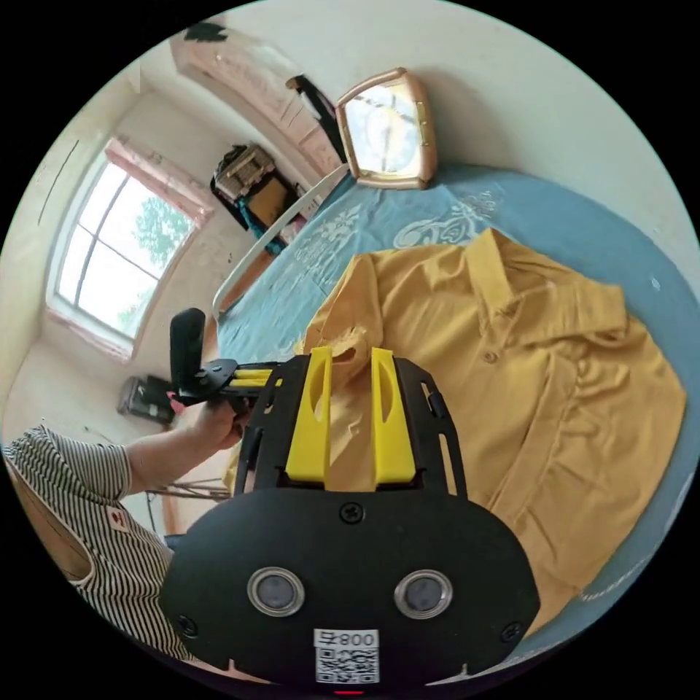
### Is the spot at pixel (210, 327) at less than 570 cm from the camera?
yes

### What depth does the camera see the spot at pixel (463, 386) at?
Roughly 22.3 cm from the viewpoint.

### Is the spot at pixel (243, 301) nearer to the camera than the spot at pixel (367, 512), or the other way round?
The spot at pixel (367, 512) is the nearer one.

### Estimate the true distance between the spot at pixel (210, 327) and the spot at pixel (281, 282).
Close to 256.6 cm.

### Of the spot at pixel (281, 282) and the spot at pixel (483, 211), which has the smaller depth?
The spot at pixel (483, 211) is nearer.

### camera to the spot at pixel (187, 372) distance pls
Maybe 18.7 cm.

